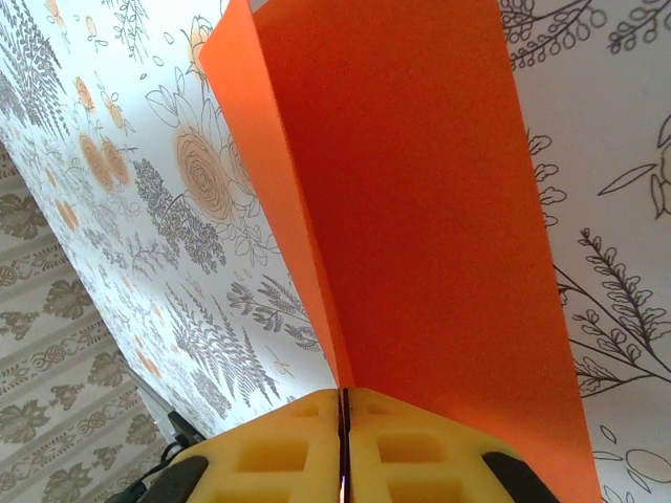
How far is the sheet at 419,189 from where the picture was taken in cm? Round it. Answer in JSON.
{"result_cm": 10}
please estimate depth for pixel 127,232
(Unit: cm) Round it. Answer in JSON.
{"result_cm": 30}
What is the range offset of pixel 150,288 behind pixel 214,269 in cm? Round it. Answer in JSON.
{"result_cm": 11}
Pixel 214,269 to the sheet at 419,189, how far in cm? Round it. Answer in JSON.
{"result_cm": 15}
Compute the depth of pixel 280,180 in camera coordinates. (Unit: cm) Round it. Answer in JSON.
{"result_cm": 13}
Estimate depth: pixel 536,430. (Unit: cm) Round it. Answer in JSON.
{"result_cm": 11}
